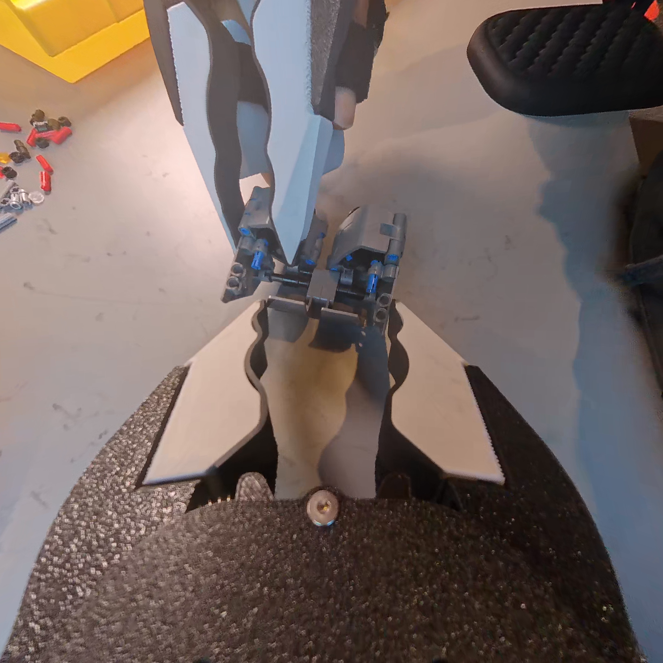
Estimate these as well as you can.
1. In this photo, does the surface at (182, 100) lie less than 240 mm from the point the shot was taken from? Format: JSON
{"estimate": true}
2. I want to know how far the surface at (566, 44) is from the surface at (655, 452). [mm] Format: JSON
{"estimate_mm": 333}
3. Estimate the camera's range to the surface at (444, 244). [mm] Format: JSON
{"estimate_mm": 193}
